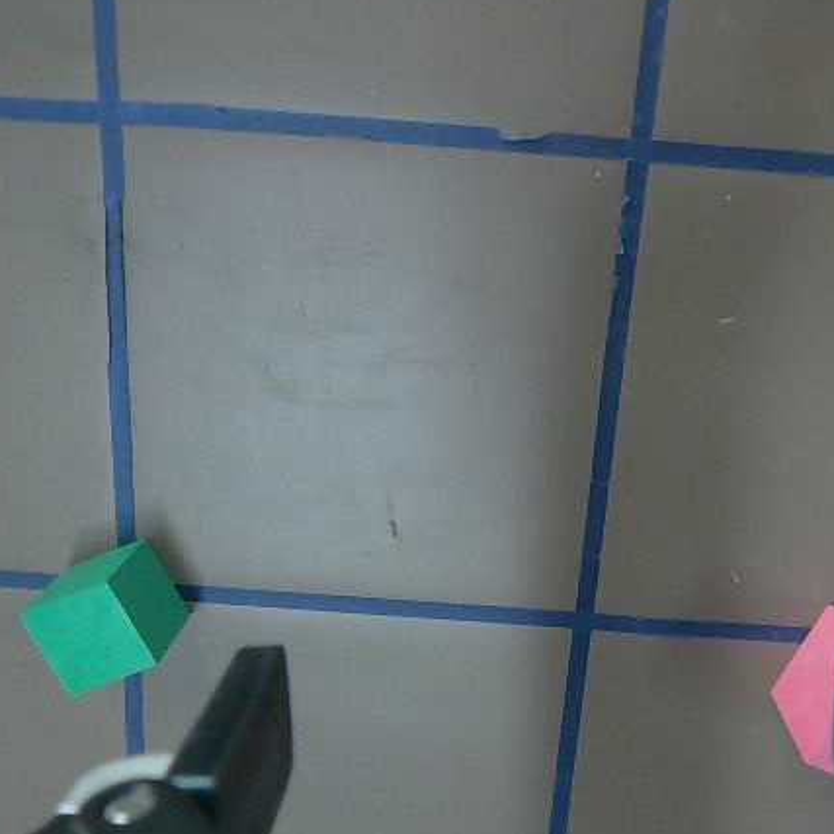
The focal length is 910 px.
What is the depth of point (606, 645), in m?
0.485
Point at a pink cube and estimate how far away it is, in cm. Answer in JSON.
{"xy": [803, 694], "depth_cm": 45.7}
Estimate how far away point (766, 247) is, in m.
0.423
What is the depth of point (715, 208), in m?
0.418
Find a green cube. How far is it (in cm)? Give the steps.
Pixel: (104, 622)
Endpoints: (77, 564), (136, 673)
Apparent size = √((136 − 77)² + (673 − 564)²) = 124 px
True size ≈ 6.4 cm
Depth = focal length × true size ÷ apparent size = 910 × 6.4 ÷ 124 = 47.0 cm
